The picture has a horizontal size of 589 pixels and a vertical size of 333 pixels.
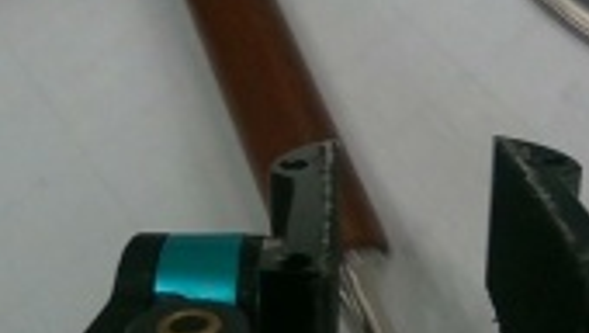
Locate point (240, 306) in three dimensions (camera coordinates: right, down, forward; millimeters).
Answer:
(-5, 14, 77)

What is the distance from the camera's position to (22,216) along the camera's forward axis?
15.7 centimetres

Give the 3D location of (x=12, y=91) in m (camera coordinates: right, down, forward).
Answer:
(-0.063, -0.017, 0.172)

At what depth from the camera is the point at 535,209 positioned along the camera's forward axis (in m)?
0.083

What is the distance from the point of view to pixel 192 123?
0.159 metres

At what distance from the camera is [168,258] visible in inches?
3.25

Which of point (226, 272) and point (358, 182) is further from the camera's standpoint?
point (358, 182)

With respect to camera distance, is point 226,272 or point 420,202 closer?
point 226,272

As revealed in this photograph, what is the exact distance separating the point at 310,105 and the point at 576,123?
52 millimetres

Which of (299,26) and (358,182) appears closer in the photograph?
(358,182)

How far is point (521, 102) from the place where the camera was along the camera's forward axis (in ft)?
0.483

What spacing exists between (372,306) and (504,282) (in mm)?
43

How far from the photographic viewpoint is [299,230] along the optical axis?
0.255ft

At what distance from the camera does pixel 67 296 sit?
0.480 feet

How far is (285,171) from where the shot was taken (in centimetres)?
9.0

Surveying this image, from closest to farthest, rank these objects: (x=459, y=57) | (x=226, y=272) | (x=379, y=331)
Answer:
(x=226, y=272) < (x=379, y=331) < (x=459, y=57)

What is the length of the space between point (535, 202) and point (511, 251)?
0.035ft

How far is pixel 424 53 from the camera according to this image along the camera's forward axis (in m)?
0.157

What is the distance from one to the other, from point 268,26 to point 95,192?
0.049 meters

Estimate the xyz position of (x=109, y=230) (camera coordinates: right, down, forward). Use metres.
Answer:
(-0.036, 0.013, 0.151)

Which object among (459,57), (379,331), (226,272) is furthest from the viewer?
(459,57)

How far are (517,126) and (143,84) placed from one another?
8.0 centimetres

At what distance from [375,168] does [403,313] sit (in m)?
0.030
